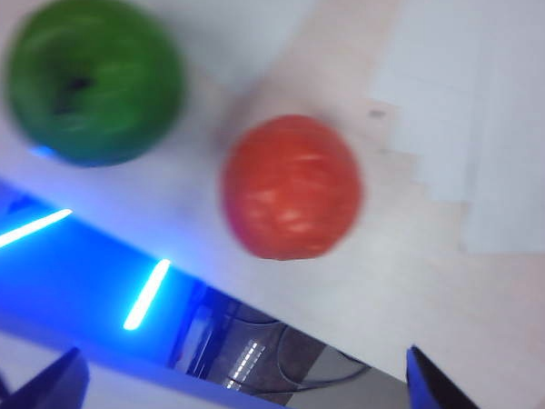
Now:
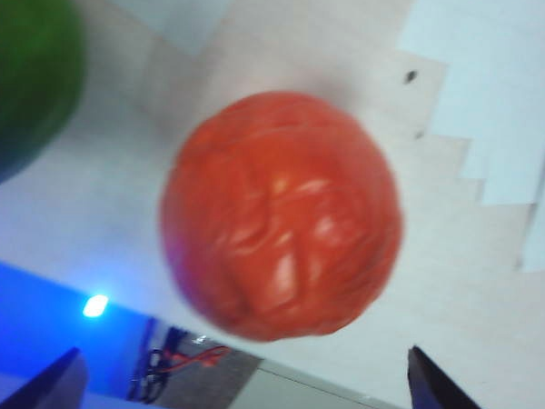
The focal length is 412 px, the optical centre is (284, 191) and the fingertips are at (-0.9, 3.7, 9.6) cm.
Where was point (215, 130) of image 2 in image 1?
[256, 132]
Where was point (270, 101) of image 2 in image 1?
[287, 118]
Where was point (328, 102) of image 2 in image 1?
[321, 123]
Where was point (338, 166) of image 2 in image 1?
[321, 149]
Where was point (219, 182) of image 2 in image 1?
[256, 156]
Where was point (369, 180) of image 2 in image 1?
[339, 157]
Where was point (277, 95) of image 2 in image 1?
[291, 116]
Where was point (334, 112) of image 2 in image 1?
[324, 126]
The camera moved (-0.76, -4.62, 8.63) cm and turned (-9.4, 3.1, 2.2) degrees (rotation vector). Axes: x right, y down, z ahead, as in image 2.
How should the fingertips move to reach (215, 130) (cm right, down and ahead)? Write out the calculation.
Same point in image 1: (256, 132)
Lens distortion: small
Corrected for the turn = (256, 132) rotated by (9.4, -3.1, -2.2) degrees = (228, 62)
Disparity in y = 62 − 130 = -68 px
Pixels from centre = 62 − 191 = -129 px
Depth = (focal length × move down − pixels from centre × move ahead) ÷ disparity = (412 × (-4.62) − (-129) × 8.63) ÷ (-68) = (-1903.44 − (-1113.27)) ÷ (-68) = -790.17 ÷ (-68) = 11.6 cm
Right of the camera = (x − centre x) × depth ÷ focal length = (215 − 284) × 11.6 ÷ 412 = -1.9 cm
Down from the camera = (y − centre y) × depth ÷ focal length = (130 − 191) × 11.6 ÷ 412 = -1.7 cm
Offset = (right, down, depth) − fingertips = (-1.9, -1.7, 11.6) − (-0.9, 3.7, 9.6) = (-1.0, -5.4, 2.0) cm
If I closed now, would that point be between the fingertips? no
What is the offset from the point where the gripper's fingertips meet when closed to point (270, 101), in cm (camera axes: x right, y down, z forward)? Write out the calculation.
Same point in image 1: (287, 118)
Lens distortion: small
Corrected for the turn = (287, 118) rotated by (9.4, -3.1, -2.2) degrees = (260, 46)
Disparity in y = 46 − 101 = -55 px
Pixels from centre = 46 − 191 = -145 px
Depth = (focal length × move down − pixels from centre × move ahead) ÷ disparity = (412 × (-4.62) − (-145) × 8.63) ÷ (-55) = (-1903.44 − (-1251.35)) ÷ (-55) = -652.09 ÷ (-55) = 11.9 cm
Right of the camera = (x − centre x) × depth ÷ focal length = (270 − 284) × 11.9 ÷ 412 = -0.4 cm
Down from the camera = (y − centre y) × depth ÷ focal length = (101 − 191) × 11.9 ÷ 412 = -2.6 cm
Offset = (right, down, depth) − fingertips = (-0.4, -2.6, 11.9) − (-0.9, 3.7, 9.6) = (0.5, -6.3, 2.3) cm
If I closed now, would that point be between the fingertips? no
